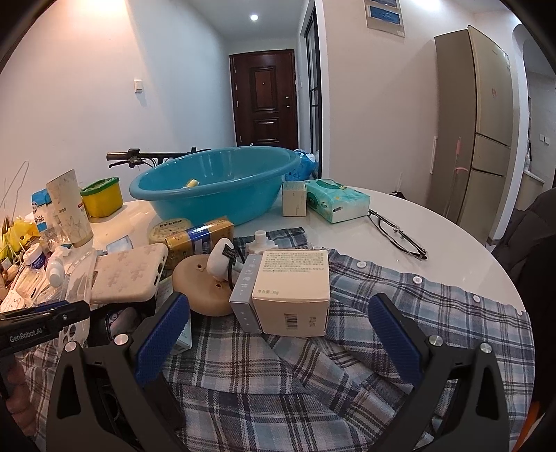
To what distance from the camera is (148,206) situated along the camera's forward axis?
477mm

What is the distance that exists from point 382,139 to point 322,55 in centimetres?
79.1

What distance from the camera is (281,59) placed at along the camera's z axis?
294.7 cm

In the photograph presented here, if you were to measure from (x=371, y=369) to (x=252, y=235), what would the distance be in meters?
0.256

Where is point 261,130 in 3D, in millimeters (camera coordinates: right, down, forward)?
(-286, -1928, 3722)

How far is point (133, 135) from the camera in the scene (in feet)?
3.309

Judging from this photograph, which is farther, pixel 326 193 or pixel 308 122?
pixel 308 122

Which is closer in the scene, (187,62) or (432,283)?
(432,283)

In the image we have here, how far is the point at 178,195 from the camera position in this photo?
255mm

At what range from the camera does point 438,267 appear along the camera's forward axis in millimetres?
240

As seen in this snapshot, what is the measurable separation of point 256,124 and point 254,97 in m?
0.552

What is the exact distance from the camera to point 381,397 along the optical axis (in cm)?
11.3

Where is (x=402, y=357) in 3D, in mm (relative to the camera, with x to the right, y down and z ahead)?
(51, 51, 65)

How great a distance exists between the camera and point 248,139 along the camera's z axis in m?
3.801

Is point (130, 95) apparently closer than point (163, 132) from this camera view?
Yes

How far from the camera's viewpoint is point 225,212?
31.9cm

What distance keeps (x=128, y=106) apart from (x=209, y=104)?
1604 millimetres
